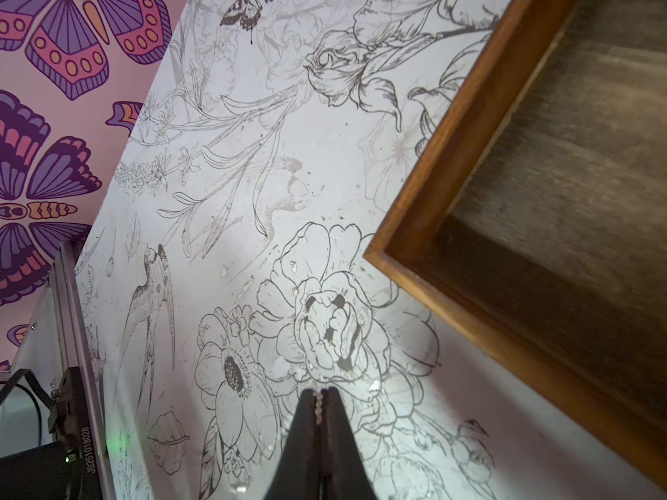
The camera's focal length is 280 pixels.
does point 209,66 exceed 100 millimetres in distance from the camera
yep
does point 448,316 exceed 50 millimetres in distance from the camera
yep
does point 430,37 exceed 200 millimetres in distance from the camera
nope
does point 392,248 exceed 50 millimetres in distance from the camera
yep
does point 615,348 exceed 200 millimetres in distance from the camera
nope
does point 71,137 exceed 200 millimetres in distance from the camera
yep
